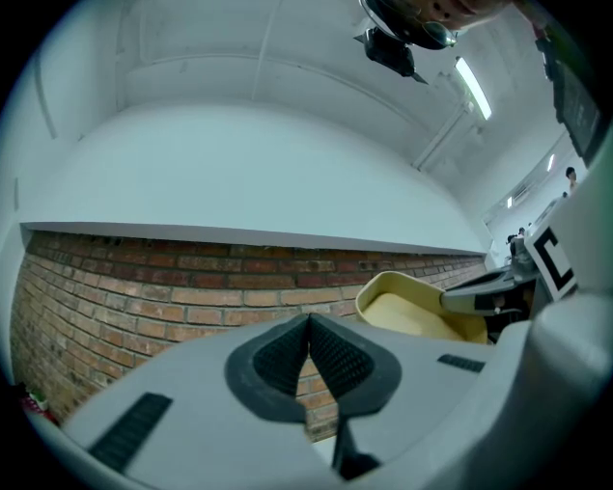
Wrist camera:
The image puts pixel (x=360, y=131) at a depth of 1.498 m.
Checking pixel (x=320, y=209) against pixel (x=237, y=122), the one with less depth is pixel (x=320, y=209).
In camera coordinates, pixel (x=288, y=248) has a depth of 0.555 m.
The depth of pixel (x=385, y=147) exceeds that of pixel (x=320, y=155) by 0.838 m.
